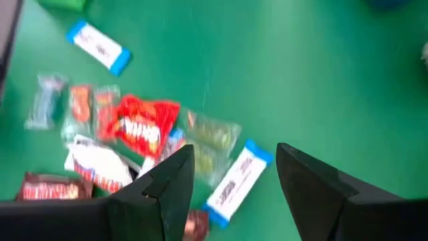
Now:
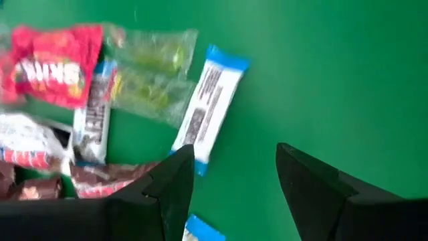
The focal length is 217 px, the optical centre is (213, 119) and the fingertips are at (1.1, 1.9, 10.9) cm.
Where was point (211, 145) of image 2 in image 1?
[235, 208]
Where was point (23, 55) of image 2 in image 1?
[126, 114]
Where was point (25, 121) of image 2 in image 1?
[113, 157]
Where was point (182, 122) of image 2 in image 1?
[218, 186]
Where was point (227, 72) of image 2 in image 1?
[256, 161]
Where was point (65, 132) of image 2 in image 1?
[135, 172]
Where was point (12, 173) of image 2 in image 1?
[91, 189]
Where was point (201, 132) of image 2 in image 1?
[230, 196]
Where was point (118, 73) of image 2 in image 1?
[183, 141]
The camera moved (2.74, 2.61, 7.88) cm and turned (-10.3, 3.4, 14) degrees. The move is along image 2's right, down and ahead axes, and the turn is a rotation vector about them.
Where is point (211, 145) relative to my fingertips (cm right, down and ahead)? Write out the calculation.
In image 1: (235, 208)
Lens distortion: small
With the camera's turn undone = (235, 208) rotated by (10.3, -3.4, -14) degrees = (236, 159)
Shift in x = 236 − 211 = 25 px
Pixels from centre = 236 − 213 = 23 px
Depth = (focal length × move right − pixels from centre × move ahead) ÷ shift = (217 × 2.74 − 23 × 7.88) ÷ 25 = (594.58 − 181.24) ÷ 25 = 413.34 ÷ 25 = 16.5 cm
Right of the camera = (x − centre x) × depth ÷ focal length = (211 − 213) × 16.5 ÷ 217 = -0.2 cm
Down from the camera = (y − centre y) × depth ÷ focal length = (145 − 119) × 16.5 ÷ 217 = 2.0 cm
Offset = (right, down, depth) − fingertips = (-0.2, 2.0, 16.5) − (1.1, 1.9, 10.9) = (-1.3, 0.1, 5.6) cm
Is that point where the fingertips would close? no
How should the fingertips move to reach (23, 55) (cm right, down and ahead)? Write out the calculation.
In image 1: (126, 114)
Lens distortion: small
With the camera's turn undone = (126, 114) rotated by (10.3, -3.4, -14) degrees = (106, 98)
Shift in x = 106 − 23 = 83 px
Pixels from centre = 106 − 213 = -107 px
Depth = (focal length × move right − pixels from centre × move ahead) ÷ shift = (217 × 2.74 − (-107) × 7.88) ÷ 83 = (594.58 − (-843.16)) ÷ 83 = 1437.74 ÷ 83 = 17.3 cm
Right of the camera ≈ -15.3 cm
Down from the camera ≈ -5.1 cm
Offset = (right, down, depth) − fingertips = (-15.3, -5.1, 17.3) − (1.1, 1.9, 10.9) = (-16.4, -7.0, 6.4) cm
Is that point where the fingertips would close? no
